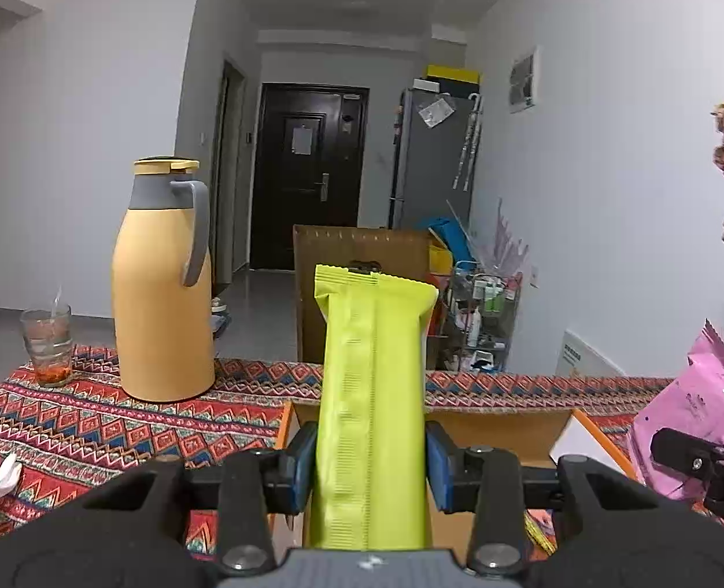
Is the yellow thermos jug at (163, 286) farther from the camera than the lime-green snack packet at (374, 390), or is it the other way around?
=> The yellow thermos jug.
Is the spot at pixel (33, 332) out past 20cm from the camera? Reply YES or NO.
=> YES.
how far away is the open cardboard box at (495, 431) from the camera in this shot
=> Roughly 44.2cm.
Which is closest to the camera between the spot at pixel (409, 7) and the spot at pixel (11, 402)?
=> The spot at pixel (11, 402).
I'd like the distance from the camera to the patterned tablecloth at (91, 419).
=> Roughly 44.5cm.
